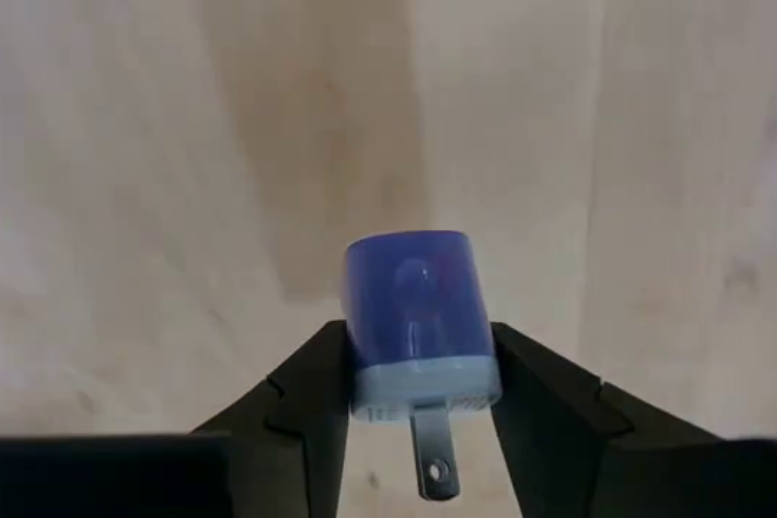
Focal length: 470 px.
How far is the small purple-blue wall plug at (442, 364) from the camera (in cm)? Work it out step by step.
Physical size ≈ 2.7 cm
Edges: (355, 371), (496, 360)
Size in the image = √((496 − 355)² + (371 − 360)²) = 141 px
Distance = focal length × physical size / size in the image = 470 × 2.7 / 141 = 9.0 cm
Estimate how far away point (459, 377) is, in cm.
8.7
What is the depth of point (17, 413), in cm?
16.9
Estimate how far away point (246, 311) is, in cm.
15.1
